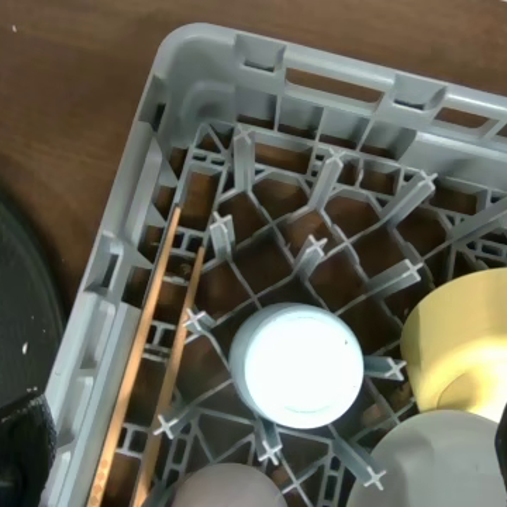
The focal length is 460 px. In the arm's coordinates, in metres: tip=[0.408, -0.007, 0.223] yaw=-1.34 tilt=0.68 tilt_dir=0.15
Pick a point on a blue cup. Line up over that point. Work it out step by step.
Blue cup: pixel (296, 368)
Going straight down, the gripper lands at: (252, 392)
Offset right in the image ~ 0.020 m
Offset up in the image ~ 0.011 m
Image right, in the arm's axes = (cos(yaw), sin(yaw)) = (cos(-1.34), sin(-1.34)) = (0.229, -0.973)
Image up, in the arm's axes = (-sin(yaw), cos(yaw)) = (0.973, 0.229)
Move = offset right * image right + offset up * image up = 0.020 * (0.229, -0.973) + 0.011 * (0.973, 0.229) = (0.015, -0.017) m
New position = tip + move = (0.408, -0.007) + (0.015, -0.017) = (0.423, -0.024) m
Length of the move = sqrt(0.015**2 + (-0.017)**2) = 0.023 m
Lined up to begin with (within 0.02 m)? 0.023 >= 0.02, so no
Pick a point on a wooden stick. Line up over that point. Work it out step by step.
Wooden stick: pixel (173, 355)
Going straight down, the gripper lands at: (252, 392)
Offset right in the image ~ -0.049 m
Offset up in the image ~ 0.019 m
Image right, in the arm's axes = (cos(yaw), sin(yaw)) = (cos(-1.34), sin(-1.34)) = (0.229, -0.973)
Image up, in the arm's axes = (-sin(yaw), cos(yaw)) = (0.973, 0.229)
Move = offset right * image right + offset up * image up = -0.049 * (0.229, -0.973) + 0.019 * (0.973, 0.229) = (0.007, 0.052) m
New position = tip + move = (0.408, -0.007) + (0.007, 0.052) = (0.415, 0.045) m
Length of the move = sqrt(0.007**2 + 0.052**2) = 0.052 m
Lined up to begin with (within 0.02 m)? 0.052 >= 0.02, so no
